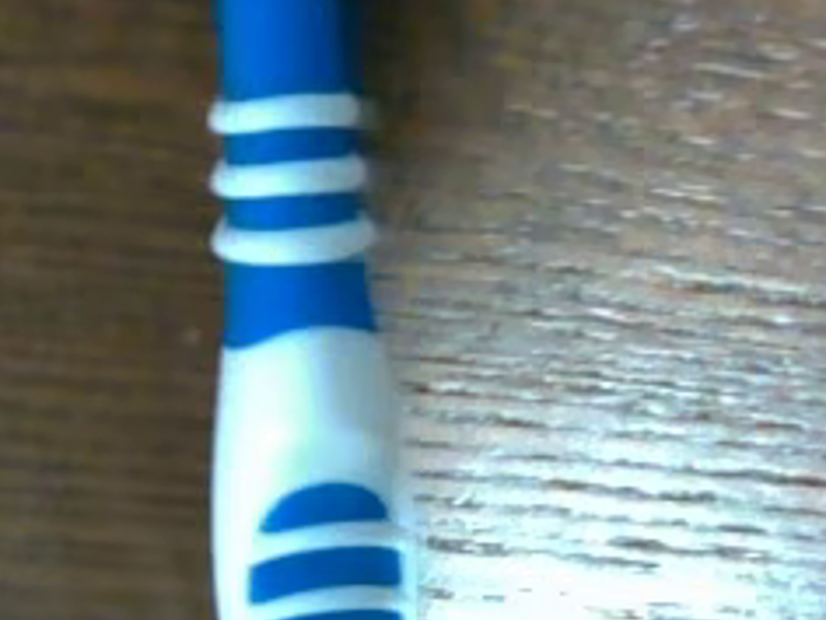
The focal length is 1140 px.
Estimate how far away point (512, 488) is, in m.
0.08
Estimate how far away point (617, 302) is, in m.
0.08
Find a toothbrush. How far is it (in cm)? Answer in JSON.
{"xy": [313, 516], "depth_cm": 7.6}
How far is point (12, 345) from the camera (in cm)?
7.7
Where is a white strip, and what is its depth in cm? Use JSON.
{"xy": [274, 113], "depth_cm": 6.7}
